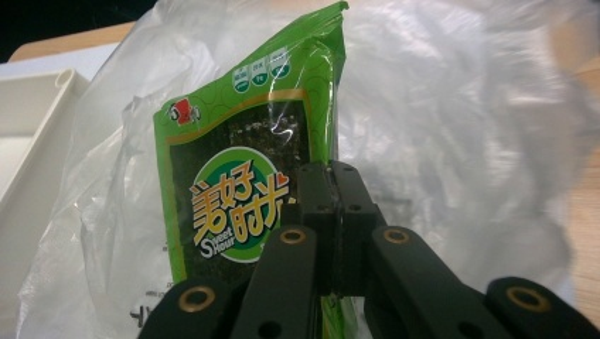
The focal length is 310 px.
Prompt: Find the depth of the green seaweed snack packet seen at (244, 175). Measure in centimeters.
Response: I'd estimate 13.2 centimeters.

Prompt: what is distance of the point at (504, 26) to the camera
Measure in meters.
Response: 0.211 meters from the camera.

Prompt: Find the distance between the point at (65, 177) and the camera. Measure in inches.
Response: Maybe 9.2 inches.

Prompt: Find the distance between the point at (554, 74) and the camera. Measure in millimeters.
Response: That's 193 millimeters.

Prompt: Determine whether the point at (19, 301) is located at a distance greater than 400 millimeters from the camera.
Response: No.

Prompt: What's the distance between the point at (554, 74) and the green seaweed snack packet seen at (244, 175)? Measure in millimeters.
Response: Estimated: 205 millimeters.

